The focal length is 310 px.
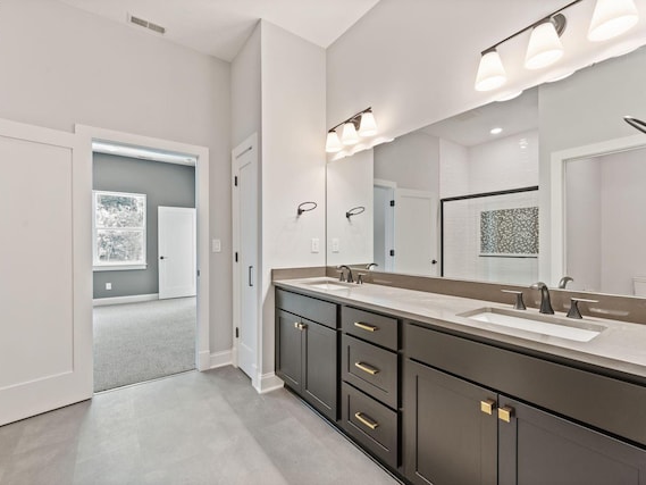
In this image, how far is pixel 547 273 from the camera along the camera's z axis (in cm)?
152

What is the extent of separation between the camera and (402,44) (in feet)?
7.22

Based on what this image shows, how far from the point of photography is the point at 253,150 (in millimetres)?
2639

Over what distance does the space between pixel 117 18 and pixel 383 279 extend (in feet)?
10.1

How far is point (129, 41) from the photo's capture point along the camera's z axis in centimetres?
263

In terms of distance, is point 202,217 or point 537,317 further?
point 202,217

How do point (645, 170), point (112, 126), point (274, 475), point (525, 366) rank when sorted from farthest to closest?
point (112, 126), point (274, 475), point (645, 170), point (525, 366)

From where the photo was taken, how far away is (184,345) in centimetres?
360

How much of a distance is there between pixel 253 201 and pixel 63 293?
161 cm

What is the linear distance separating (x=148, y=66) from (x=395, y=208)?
2.53m

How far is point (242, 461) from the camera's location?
1713 mm

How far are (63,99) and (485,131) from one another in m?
3.04

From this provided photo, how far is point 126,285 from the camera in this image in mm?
5995

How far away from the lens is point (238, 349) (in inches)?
120

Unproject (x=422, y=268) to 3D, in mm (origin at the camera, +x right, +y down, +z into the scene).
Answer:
(692, 181, 2135)

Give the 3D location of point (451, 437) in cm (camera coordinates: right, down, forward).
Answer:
(53, 81, 127)

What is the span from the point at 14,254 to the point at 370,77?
2.94 meters

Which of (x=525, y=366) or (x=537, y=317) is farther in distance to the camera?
(x=537, y=317)

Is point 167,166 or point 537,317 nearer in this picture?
point 537,317

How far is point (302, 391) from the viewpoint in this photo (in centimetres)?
224

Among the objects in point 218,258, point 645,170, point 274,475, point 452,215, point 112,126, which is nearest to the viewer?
point 645,170

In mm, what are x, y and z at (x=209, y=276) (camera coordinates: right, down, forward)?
(-1124, 336, 3013)

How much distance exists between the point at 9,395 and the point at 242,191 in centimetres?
225
